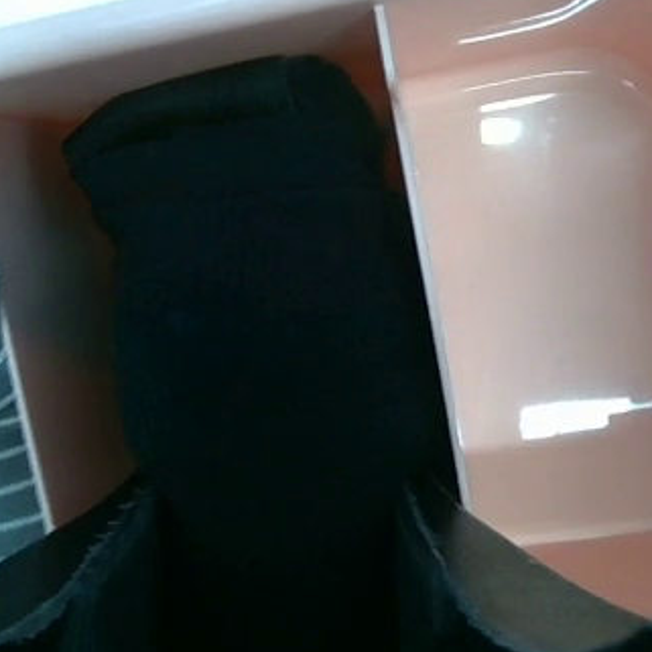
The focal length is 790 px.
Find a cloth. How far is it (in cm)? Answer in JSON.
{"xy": [275, 364], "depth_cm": 11.1}
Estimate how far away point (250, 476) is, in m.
0.114
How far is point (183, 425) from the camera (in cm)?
11.4
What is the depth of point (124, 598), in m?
0.091
